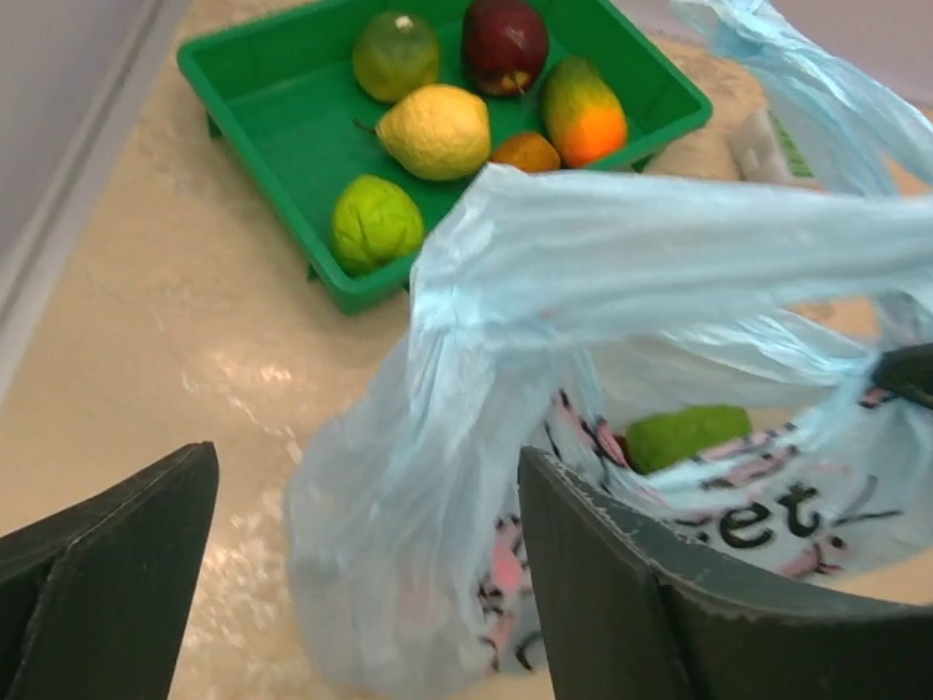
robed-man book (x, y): robed-man book not visible
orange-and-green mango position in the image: (582, 111)
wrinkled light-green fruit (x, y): (375, 222)
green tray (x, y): (282, 117)
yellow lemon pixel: (435, 131)
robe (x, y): can't see any robe
